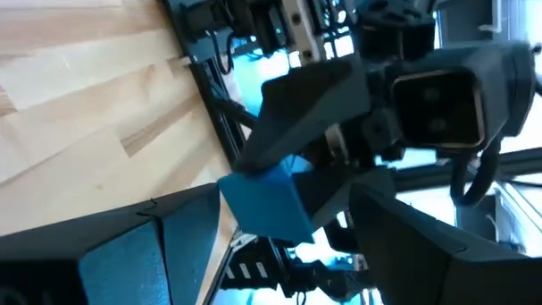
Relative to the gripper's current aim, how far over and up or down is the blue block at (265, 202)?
left by 0.7 cm, down by 0.6 cm
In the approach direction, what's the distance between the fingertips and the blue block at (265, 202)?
0.6 cm
